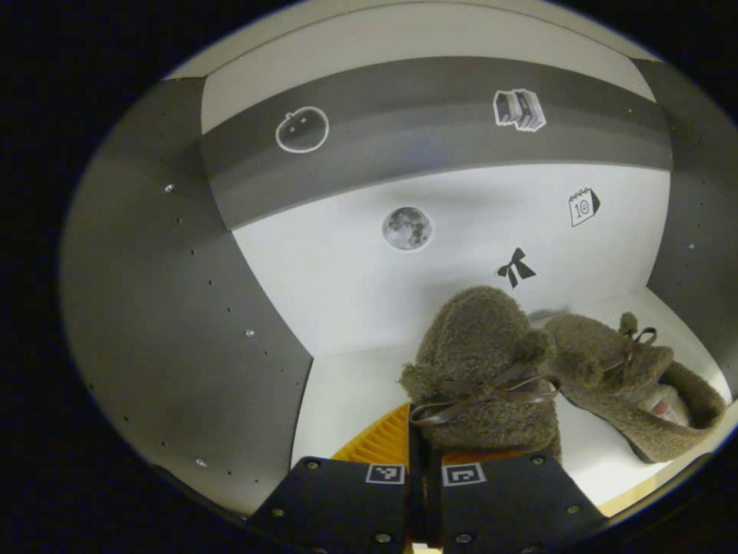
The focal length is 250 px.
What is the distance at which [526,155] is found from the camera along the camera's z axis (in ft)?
0.479

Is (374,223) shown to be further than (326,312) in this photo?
No

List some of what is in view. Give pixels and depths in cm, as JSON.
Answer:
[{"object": "white-and-grey shoe cabinet", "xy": [464, 253], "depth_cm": 20.7}]

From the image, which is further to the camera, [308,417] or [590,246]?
[308,417]

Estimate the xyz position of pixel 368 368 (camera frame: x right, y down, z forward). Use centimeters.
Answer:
(-0.4, 12.4, 27.7)

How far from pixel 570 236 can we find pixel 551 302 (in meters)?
0.092

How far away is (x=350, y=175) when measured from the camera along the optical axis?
18.2cm

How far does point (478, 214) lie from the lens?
18.4cm

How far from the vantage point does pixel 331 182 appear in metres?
0.188

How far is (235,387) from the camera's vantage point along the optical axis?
0.170m

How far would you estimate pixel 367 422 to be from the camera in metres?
0.215

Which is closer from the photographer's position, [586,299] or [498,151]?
[498,151]

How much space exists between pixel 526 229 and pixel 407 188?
115 millimetres

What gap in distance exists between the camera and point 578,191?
149 millimetres

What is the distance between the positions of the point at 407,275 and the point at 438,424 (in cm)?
16.0

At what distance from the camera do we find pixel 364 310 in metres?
0.260

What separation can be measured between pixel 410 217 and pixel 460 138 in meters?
0.086

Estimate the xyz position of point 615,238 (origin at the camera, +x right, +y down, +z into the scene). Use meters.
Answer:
(0.264, -0.051, 0.163)
